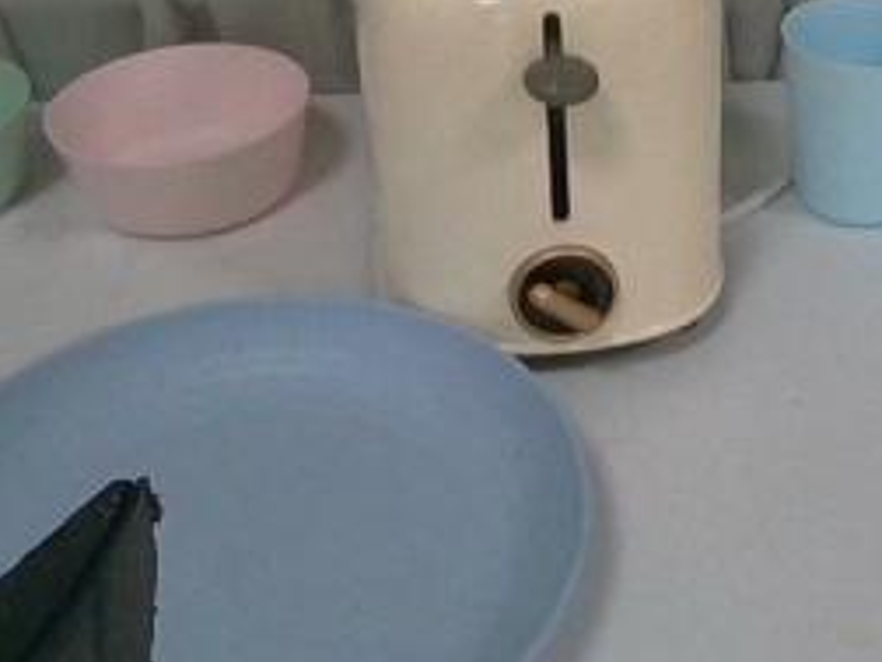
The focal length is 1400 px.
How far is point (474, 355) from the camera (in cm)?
49.9
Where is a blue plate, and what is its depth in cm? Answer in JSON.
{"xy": [372, 488], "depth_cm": 47.5}
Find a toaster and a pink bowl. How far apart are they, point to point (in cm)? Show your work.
Toaster: at (544, 61), depth ≈ 45.3 cm
Pink bowl: at (173, 176), depth ≈ 59.2 cm
Offset in the image plane ≈ 16.3 cm
Depth offset = 59.2 − 45.3 = 13.9 cm
Total distance = √(offset in the image plane² + depth offset²) = √(16.3² + 13.9²) = 21.4 cm
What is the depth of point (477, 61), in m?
0.461
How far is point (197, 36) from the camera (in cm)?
70.7
